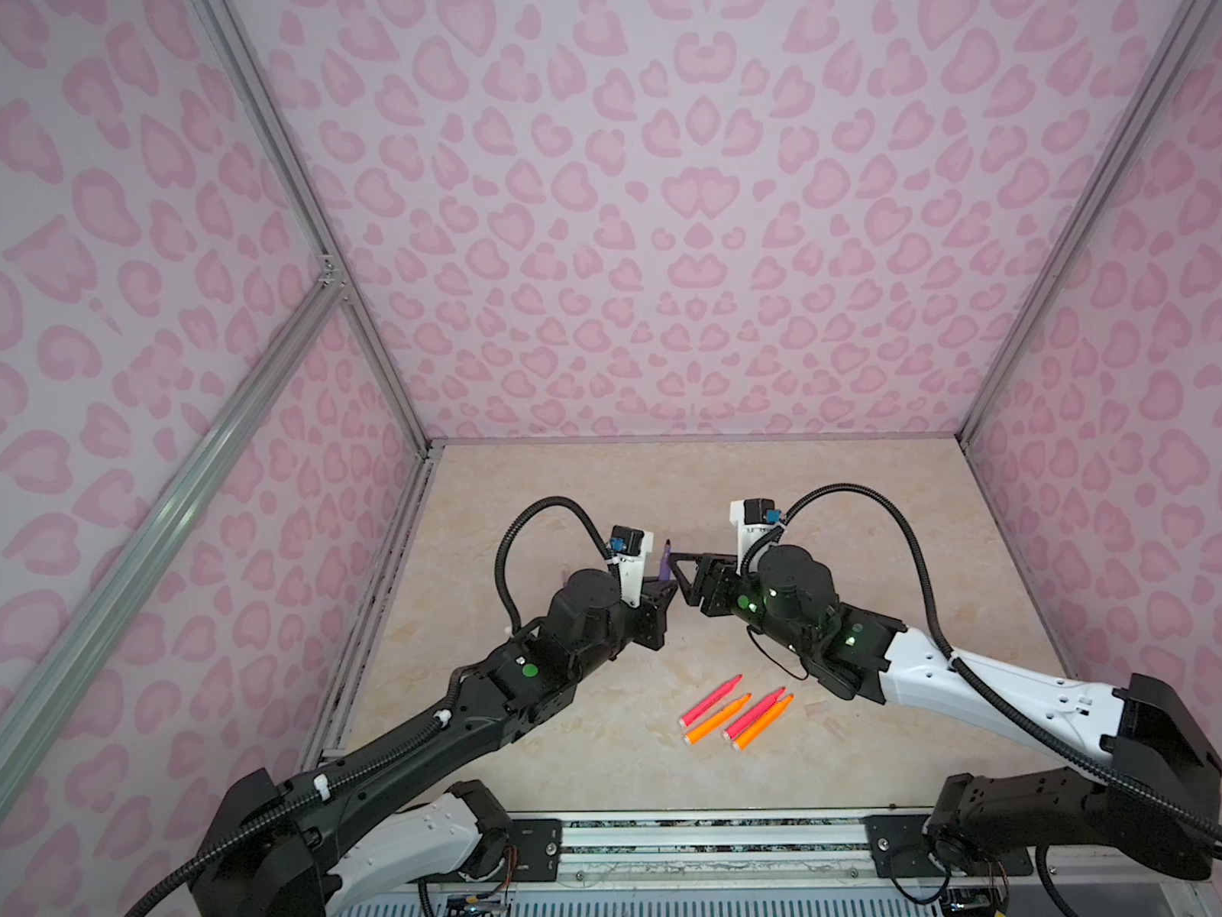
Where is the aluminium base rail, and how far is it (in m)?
(638, 866), 0.739 m
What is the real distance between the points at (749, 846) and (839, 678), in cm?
36.1
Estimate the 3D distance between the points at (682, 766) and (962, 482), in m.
0.79
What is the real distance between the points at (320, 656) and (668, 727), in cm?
57.7
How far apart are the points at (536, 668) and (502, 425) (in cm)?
77.2
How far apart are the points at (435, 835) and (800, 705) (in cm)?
52.5
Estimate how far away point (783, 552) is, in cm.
58.9
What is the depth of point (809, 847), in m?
0.76
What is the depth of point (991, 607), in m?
0.98
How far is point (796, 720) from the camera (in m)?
0.85
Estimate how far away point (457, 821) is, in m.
0.62
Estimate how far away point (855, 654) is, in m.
0.56
